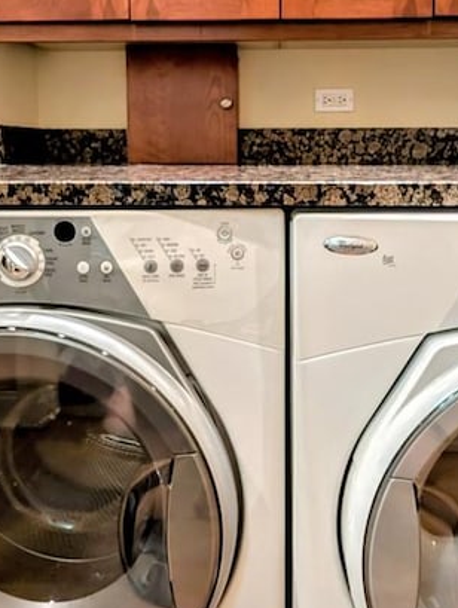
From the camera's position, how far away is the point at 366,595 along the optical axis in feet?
2.65

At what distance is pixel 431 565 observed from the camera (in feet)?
2.73

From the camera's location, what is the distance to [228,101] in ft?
4.56

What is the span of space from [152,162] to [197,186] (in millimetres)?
776

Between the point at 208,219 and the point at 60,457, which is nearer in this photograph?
the point at 208,219

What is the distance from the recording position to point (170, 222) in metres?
0.75

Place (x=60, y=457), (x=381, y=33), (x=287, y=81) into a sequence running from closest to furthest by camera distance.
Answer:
(x=60, y=457), (x=381, y=33), (x=287, y=81)

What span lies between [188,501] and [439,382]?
38 centimetres

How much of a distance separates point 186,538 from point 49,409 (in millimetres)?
267

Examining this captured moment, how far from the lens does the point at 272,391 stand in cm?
81

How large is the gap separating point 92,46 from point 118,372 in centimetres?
105

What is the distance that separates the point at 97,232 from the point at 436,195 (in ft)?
1.57

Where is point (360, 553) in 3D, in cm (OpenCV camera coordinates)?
(18, 32, 80)

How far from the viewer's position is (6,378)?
823 mm

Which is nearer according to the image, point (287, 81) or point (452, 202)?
point (452, 202)

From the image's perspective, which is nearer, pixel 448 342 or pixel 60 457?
pixel 448 342

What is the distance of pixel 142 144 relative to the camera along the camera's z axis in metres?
1.45

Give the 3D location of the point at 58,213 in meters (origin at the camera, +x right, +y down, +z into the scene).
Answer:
(-0.24, -0.13, 0.77)

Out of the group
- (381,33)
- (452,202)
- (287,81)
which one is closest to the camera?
(452,202)

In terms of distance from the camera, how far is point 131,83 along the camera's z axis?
1398 millimetres

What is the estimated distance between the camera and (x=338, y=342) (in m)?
0.77

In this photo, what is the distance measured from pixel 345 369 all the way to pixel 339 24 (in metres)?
0.83

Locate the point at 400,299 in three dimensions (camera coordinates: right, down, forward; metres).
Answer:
(0.24, -0.01, 0.74)
